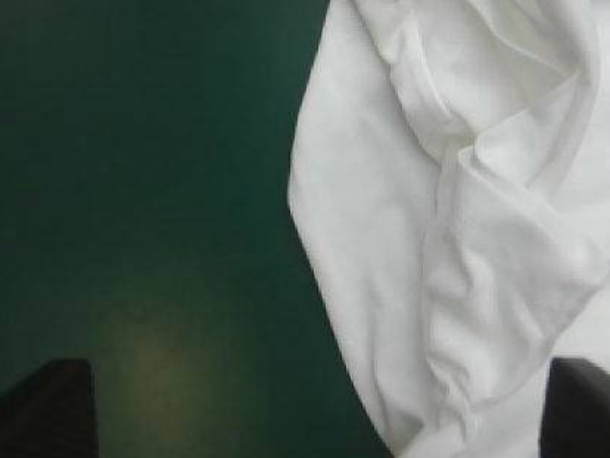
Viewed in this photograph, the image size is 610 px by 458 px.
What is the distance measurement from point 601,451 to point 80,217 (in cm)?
25.3

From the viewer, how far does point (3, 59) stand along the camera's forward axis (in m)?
0.31

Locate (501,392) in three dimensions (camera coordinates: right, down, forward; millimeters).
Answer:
(76, 63, 281)

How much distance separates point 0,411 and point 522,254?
215mm

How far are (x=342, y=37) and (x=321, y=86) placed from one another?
0.02 m

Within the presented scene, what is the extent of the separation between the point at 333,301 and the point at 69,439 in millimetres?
188

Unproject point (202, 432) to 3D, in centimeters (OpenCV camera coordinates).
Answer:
(-4.2, 8.4, 30.3)

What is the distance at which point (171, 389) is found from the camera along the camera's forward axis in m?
0.30

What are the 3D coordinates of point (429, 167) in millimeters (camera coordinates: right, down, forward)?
(49, -24, 283)

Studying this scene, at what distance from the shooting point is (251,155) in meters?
0.30

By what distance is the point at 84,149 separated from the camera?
308mm

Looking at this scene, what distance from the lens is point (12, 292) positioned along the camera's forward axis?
315mm

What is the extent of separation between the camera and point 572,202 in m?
0.27

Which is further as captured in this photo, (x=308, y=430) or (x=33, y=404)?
(x=308, y=430)

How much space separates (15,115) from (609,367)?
0.26m

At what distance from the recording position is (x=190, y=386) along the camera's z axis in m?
0.30

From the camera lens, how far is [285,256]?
0.29 meters

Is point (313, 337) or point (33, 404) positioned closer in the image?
point (33, 404)

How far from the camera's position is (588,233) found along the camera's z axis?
269 mm

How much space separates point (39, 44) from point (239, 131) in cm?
9.5
